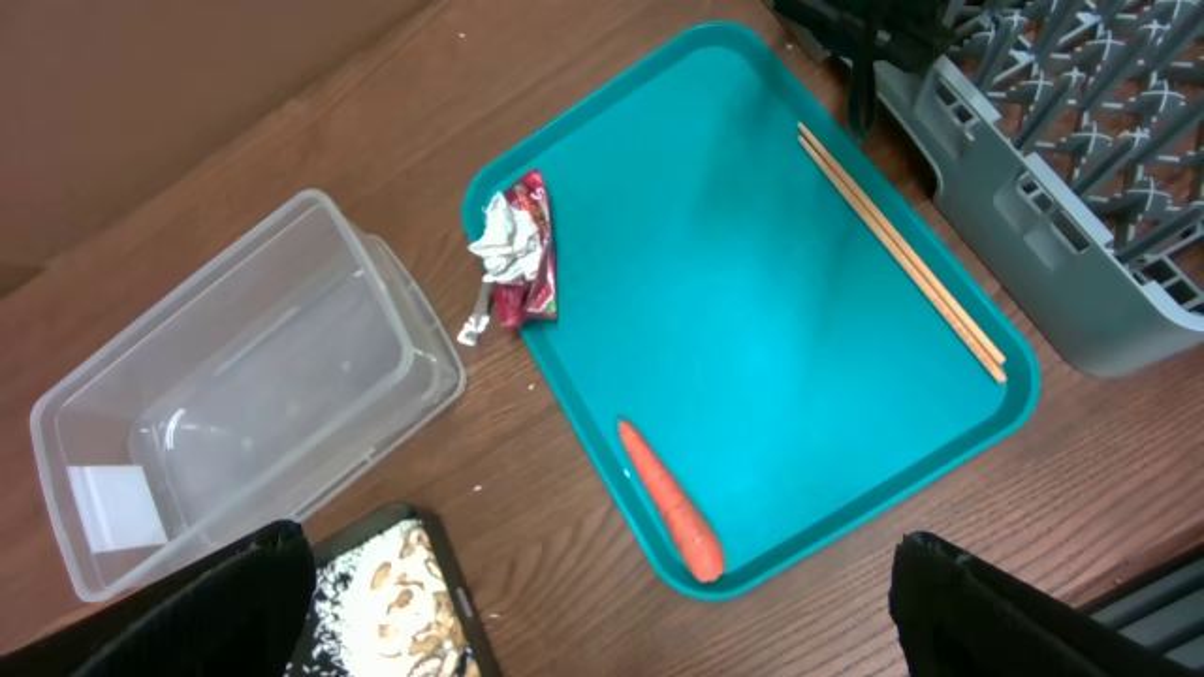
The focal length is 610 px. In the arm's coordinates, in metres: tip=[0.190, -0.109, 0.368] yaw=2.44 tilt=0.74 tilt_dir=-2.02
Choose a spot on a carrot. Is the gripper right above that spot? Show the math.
Carrot: at (691, 535)
Spot straight below the gripper: (713, 513)
Offset right in the picture ≈ -0.014 m
Offset up in the picture ≈ -0.014 m
Picture right, in the arm's axes = (cos(yaw), sin(yaw)) = (cos(2.44), sin(2.44)) = (-0.764, 0.645)
Picture up, in the arm's axes = (-sin(yaw), cos(yaw)) = (-0.645, -0.764)
Move = offset right * picture right + offset up * picture up = -0.014 * (-0.764, 0.645) + (-0.014) * (-0.645, -0.764) = (0.020, 0.002) m
Goal = tip + move = (0.190, -0.109) + (0.020, 0.002) = (0.210, -0.107) m
Distance to move = sqrt(0.020^2 + 0.002^2) = 0.02010 m
Lined up (within 0.02 m)? 0.02010 >= 0.02, so no
